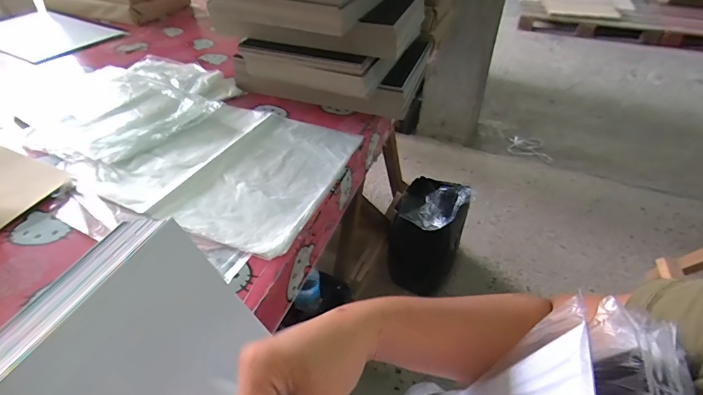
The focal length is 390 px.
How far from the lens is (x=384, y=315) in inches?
10.64

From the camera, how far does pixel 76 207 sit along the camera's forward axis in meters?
0.568

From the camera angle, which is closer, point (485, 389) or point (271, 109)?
point (485, 389)

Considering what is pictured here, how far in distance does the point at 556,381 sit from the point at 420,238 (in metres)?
1.070

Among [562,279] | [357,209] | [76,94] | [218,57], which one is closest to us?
[76,94]

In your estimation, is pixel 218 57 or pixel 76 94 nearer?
pixel 76 94

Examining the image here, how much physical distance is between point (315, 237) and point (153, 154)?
1.058 feet

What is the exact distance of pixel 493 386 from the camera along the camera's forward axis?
29.2cm

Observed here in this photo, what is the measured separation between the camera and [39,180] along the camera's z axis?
1.975ft

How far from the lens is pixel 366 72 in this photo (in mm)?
710

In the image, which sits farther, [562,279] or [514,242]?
[514,242]

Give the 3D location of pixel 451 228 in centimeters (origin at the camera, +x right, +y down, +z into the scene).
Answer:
(32.2, 9.8, 126.0)

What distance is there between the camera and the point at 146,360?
0.284 meters

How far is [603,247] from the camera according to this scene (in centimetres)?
162.5

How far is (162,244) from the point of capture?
32.1 centimetres

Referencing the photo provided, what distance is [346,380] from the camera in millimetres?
236

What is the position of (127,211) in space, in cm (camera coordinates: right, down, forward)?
(-32.3, 2.0, 56.5)

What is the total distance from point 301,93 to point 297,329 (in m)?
0.614

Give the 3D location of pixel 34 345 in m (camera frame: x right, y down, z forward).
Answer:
(-0.201, 0.094, 0.248)

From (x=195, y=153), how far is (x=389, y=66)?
0.379 metres

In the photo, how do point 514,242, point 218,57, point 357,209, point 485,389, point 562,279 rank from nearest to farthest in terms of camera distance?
point 485,389 < point 218,57 < point 357,209 < point 562,279 < point 514,242

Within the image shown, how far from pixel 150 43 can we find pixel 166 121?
54.5 cm

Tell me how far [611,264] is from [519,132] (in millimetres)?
1070
